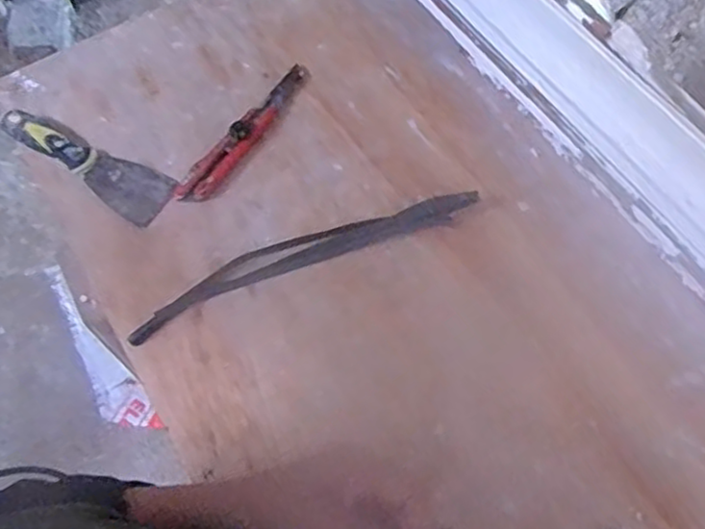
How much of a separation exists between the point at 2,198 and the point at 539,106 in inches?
53.66

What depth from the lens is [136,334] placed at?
1.977 feet

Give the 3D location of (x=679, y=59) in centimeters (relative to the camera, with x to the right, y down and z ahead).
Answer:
(82.4, -51.7, 175.0)

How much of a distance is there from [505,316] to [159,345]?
298 mm

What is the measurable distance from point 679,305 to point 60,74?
2.138 feet

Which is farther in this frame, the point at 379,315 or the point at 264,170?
the point at 264,170

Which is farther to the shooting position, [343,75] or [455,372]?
[343,75]

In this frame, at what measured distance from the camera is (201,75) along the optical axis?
2.424ft

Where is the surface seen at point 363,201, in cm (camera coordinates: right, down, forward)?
(1.0, -6.1, 67.0)

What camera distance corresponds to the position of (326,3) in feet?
2.590

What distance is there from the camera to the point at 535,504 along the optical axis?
52.5 cm

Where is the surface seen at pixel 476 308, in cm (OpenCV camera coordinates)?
(10.7, 3.8, 59.9)

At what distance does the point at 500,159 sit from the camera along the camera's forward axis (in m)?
0.688

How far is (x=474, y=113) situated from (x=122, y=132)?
360 millimetres

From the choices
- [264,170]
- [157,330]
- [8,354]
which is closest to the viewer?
[157,330]

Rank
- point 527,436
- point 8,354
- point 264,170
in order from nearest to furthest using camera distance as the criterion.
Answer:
point 527,436
point 264,170
point 8,354

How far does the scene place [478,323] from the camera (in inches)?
23.29

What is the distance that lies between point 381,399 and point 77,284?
1.034ft

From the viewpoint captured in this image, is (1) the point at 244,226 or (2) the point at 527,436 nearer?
(2) the point at 527,436

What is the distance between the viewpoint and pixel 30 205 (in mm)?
1598

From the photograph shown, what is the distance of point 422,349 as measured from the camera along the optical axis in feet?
1.912

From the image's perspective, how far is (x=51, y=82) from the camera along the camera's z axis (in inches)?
28.78

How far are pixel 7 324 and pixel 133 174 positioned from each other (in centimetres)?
98.0
